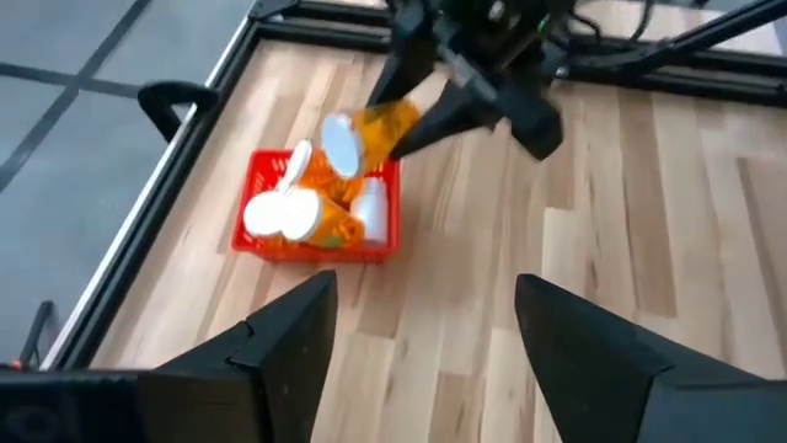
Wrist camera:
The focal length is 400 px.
Robot, how far are your fingertips from the basket at (316,254)? Give it in centimeters. Roughly 29.3 centimetres
